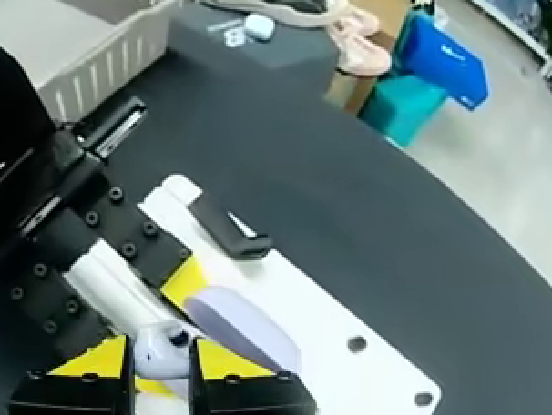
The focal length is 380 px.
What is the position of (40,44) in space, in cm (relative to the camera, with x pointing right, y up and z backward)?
(-26.3, 19.5, -35.7)

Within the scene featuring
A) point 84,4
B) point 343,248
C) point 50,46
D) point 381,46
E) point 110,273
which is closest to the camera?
point 110,273

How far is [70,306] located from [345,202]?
0.868 feet

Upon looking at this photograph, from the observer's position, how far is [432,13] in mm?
1329

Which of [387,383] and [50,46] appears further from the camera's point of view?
[50,46]

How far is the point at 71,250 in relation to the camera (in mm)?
261

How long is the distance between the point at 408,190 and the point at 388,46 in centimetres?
75.0

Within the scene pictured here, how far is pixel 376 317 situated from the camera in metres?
0.30

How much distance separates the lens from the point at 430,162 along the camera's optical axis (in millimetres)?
1491

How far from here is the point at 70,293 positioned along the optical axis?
0.427ft

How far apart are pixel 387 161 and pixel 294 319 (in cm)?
19.5

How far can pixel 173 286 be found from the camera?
0.14m

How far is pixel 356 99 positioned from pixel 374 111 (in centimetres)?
7.4

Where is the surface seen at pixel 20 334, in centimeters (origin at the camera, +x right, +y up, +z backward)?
(-17.9, -9.7, -22.4)

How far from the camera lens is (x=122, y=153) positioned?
31.5cm

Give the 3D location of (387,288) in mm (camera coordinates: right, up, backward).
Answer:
(99, -68, -319)

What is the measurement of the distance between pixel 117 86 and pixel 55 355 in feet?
0.85

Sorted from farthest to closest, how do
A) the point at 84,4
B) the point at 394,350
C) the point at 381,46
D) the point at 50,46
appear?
1. the point at 381,46
2. the point at 84,4
3. the point at 50,46
4. the point at 394,350

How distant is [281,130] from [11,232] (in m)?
0.28

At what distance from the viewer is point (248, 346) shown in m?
0.12

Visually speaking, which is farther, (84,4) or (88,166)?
(84,4)

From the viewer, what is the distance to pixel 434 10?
136.4 cm
